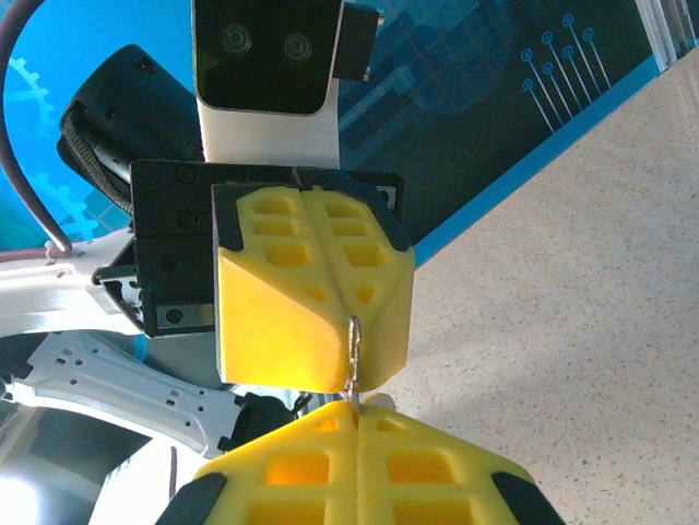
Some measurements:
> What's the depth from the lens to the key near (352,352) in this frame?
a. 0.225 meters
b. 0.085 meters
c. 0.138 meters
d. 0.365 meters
b. 0.085 meters
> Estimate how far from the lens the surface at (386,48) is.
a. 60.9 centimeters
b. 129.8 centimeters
a. 60.9 centimeters
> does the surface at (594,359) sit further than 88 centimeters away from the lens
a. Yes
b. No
b. No
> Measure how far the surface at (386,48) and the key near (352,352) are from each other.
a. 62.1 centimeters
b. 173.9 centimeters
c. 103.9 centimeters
a. 62.1 centimeters
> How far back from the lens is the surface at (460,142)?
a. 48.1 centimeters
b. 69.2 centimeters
b. 69.2 centimeters
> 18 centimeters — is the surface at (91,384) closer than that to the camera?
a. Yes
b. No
b. No
